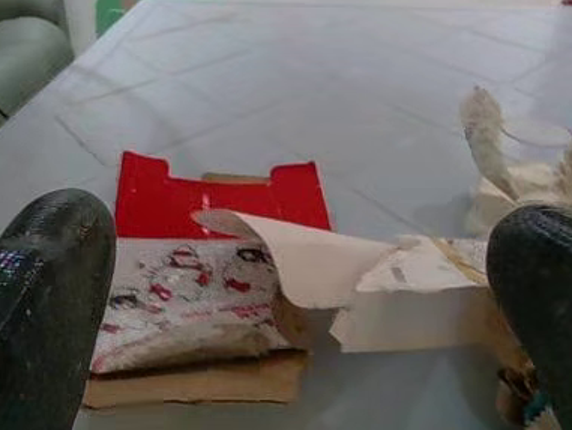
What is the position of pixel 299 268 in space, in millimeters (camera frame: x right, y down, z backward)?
(5, 20, -232)

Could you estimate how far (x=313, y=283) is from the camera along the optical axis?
23.1 centimetres

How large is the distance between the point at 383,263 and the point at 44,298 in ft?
0.59

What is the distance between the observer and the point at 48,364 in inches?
2.88

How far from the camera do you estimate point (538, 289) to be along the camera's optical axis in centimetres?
9.2

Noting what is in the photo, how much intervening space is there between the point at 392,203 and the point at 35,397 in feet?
0.97

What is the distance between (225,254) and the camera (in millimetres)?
296

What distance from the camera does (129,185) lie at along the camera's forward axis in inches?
12.57

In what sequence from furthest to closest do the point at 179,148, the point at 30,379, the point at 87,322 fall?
the point at 179,148, the point at 87,322, the point at 30,379

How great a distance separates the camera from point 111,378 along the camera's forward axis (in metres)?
0.22

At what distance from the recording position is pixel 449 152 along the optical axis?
408 millimetres

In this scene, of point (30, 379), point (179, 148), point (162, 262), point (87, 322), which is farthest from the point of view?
point (179, 148)

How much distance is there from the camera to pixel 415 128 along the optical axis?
44.3 cm

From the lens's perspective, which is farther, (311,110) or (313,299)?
(311,110)

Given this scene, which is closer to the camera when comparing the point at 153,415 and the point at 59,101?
the point at 153,415

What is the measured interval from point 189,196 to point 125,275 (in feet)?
0.20

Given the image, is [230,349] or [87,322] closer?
[87,322]

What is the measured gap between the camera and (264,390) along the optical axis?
0.21 metres

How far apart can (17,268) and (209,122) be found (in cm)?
37.9

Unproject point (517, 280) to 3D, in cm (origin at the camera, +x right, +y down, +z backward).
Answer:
(3.6, 1.0, -9.8)

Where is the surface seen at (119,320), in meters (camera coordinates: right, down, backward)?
(-0.070, 0.044, -0.256)

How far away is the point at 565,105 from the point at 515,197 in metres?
0.23

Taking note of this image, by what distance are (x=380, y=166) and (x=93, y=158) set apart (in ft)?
0.61
